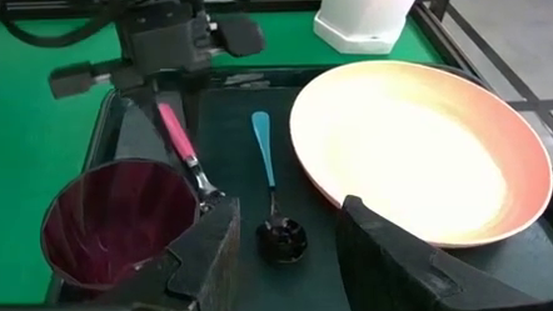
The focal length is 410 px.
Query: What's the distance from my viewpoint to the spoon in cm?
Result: 34
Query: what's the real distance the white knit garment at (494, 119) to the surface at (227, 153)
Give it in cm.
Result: no white knit garment visible
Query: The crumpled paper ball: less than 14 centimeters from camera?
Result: not found
